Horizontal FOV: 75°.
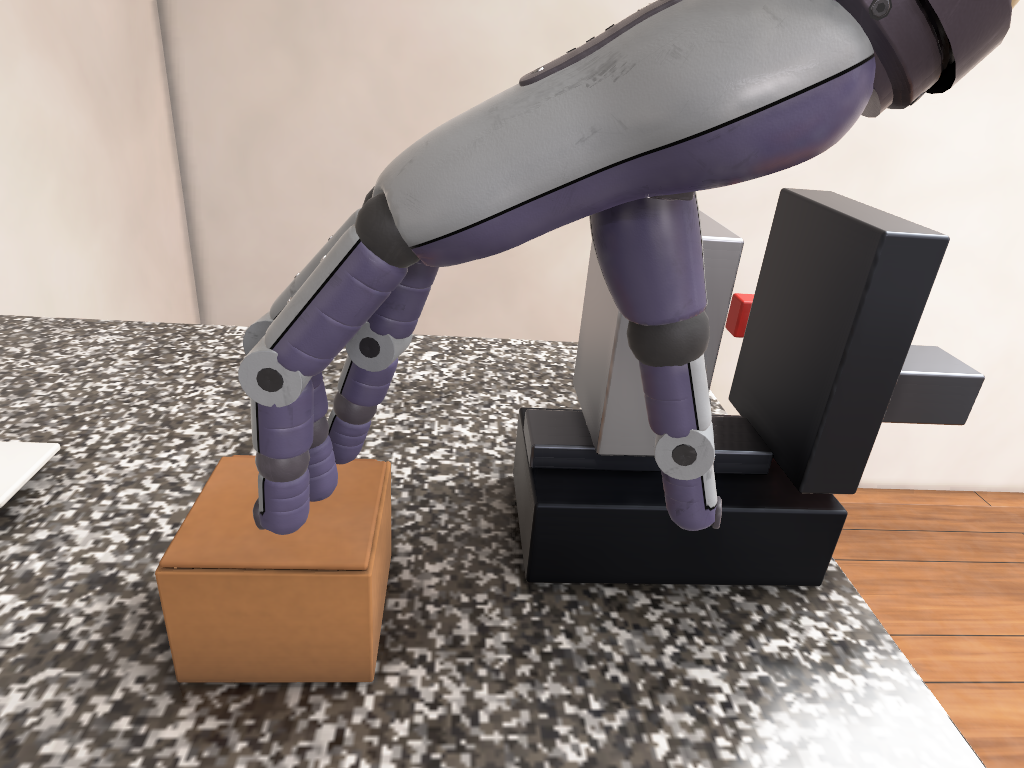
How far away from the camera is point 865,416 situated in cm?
31.0

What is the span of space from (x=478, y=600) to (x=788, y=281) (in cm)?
22.7

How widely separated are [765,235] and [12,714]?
5.818 feet

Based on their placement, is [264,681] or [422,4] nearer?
[264,681]

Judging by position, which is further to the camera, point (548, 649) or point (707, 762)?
point (548, 649)

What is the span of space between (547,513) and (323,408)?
0.15m

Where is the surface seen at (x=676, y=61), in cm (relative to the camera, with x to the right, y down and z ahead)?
(3.1, -6.2, 12.7)

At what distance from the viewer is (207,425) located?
0.46 m

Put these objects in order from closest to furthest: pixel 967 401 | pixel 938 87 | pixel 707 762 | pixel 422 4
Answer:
pixel 938 87
pixel 707 762
pixel 967 401
pixel 422 4

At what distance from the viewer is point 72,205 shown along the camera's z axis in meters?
1.13

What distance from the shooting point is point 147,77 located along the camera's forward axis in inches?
54.39

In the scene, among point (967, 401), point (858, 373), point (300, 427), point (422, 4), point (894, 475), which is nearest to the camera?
point (300, 427)

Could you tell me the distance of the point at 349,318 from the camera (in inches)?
6.50

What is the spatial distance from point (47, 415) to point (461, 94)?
50.93 inches

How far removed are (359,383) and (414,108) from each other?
1.47m

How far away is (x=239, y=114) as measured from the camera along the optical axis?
1517 mm

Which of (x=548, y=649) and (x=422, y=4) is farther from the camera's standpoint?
(x=422, y=4)

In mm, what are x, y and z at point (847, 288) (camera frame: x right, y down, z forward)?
(148, -42, 294)

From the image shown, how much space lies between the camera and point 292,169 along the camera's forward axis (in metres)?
1.58

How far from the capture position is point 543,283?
1.74 metres

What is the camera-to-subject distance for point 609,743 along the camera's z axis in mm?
265

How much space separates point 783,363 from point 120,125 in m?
1.38

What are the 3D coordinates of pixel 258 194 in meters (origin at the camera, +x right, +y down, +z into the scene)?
(-0.608, -0.454, 1.597)
